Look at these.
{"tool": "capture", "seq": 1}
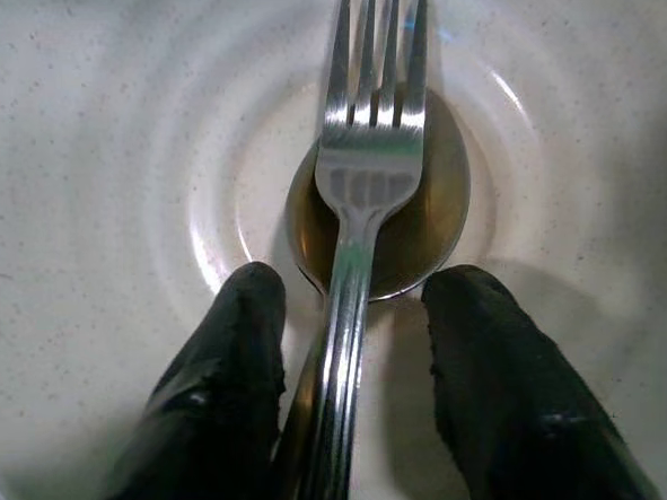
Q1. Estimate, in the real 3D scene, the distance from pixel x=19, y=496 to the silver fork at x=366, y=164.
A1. About 112 mm, straight-line.

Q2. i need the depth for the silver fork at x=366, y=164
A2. Estimated at 113 mm.

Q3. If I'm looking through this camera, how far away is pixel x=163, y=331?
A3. 124 mm, roughly.

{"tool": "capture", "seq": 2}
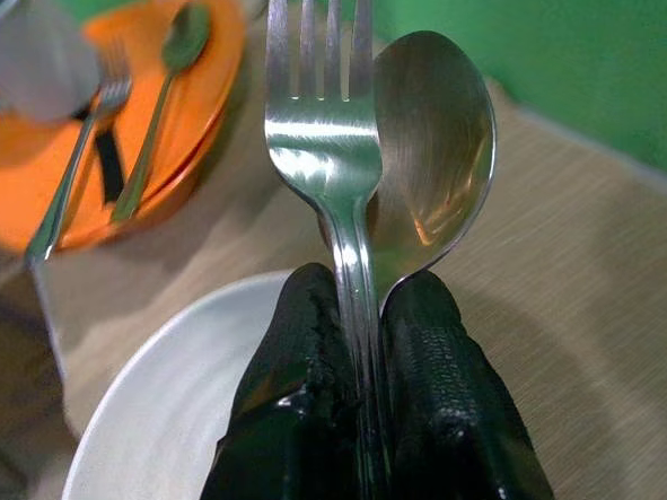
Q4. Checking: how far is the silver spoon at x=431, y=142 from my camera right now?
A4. Its depth is about 114 mm.

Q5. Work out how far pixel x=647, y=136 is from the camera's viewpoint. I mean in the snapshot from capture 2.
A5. The camera is 196 mm from pixel x=647, y=136.

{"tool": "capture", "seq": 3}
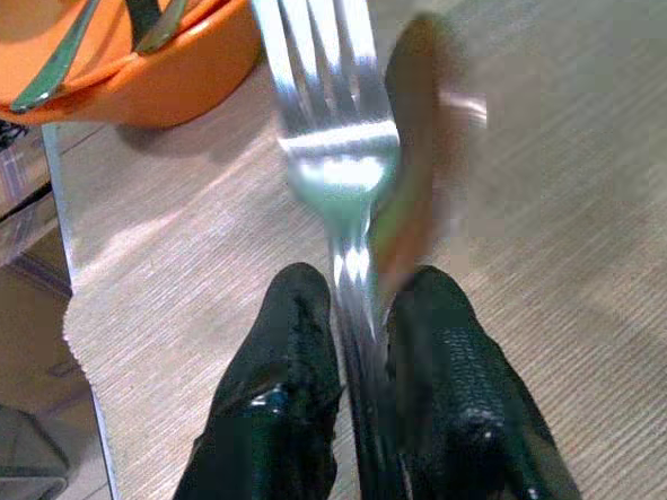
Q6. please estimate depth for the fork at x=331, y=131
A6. The depth is 111 mm.

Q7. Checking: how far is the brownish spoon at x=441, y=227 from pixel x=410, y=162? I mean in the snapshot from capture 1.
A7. roughly 21 mm

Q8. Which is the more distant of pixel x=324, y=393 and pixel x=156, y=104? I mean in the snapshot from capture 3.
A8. Pixel x=156, y=104 is farther.

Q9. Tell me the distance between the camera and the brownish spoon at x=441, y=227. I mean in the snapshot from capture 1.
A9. Around 124 mm.

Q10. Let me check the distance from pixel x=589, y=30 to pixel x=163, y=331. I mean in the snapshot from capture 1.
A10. I'd say 139 mm.

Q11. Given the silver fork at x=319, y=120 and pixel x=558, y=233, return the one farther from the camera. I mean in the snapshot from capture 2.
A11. It would be pixel x=558, y=233.

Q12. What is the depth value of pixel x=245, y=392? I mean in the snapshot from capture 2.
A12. Approximately 66 mm.

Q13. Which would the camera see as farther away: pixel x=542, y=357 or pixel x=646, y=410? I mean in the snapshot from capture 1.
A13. Farther: pixel x=646, y=410

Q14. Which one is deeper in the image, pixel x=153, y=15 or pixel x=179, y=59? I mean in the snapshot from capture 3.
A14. Looks like pixel x=153, y=15.

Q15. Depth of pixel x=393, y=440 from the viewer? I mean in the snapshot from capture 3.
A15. Pixel x=393, y=440 sits about 75 mm away.

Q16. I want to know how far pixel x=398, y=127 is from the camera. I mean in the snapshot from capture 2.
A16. Close to 116 mm.

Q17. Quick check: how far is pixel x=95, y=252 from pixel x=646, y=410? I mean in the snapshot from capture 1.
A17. Around 143 mm.

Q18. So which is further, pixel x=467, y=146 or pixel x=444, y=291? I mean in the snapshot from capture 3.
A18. Farther: pixel x=467, y=146

